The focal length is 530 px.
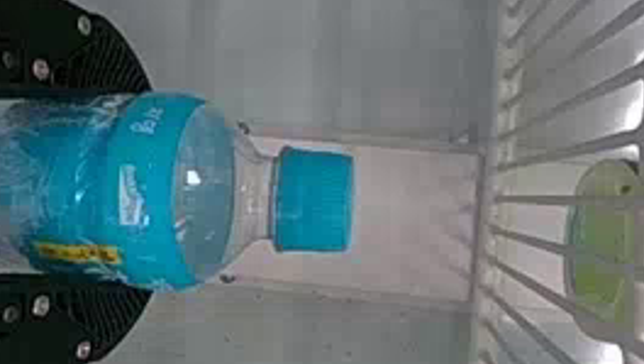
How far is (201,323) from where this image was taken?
327 mm

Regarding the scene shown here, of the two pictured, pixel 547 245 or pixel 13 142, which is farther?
pixel 547 245

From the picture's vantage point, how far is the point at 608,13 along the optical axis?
0.30 m

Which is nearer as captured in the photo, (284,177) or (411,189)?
(284,177)

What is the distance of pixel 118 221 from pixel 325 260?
18.0cm

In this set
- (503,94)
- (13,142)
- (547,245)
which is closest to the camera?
(13,142)

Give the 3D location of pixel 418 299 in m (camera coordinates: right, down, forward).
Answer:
(0.056, 0.068, 0.306)

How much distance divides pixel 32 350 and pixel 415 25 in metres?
0.27

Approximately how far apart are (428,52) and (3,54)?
24.3cm

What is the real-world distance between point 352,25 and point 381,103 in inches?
2.00

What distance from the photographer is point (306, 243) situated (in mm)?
161

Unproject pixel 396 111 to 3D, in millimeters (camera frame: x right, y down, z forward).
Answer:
(45, -43, 318)

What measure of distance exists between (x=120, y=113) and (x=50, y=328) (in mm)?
60

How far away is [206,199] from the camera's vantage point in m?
0.15

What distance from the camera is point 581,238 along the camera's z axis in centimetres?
17.3

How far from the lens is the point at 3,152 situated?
148 mm

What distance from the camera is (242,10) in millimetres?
329

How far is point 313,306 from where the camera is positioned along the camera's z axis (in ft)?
1.05

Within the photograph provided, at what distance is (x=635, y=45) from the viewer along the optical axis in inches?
12.11

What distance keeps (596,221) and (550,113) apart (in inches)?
2.48

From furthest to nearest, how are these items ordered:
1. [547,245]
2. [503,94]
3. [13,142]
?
[503,94] > [547,245] > [13,142]

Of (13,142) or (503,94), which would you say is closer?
(13,142)

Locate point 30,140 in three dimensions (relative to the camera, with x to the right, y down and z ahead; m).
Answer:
(-0.082, -0.012, 0.148)
